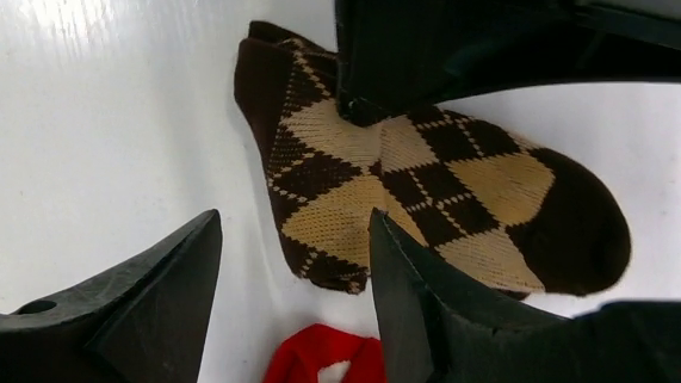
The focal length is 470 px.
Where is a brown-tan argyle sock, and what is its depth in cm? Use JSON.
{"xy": [508, 209], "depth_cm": 20.1}
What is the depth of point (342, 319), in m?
0.213
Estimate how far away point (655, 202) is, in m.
0.239
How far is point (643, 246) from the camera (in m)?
0.241
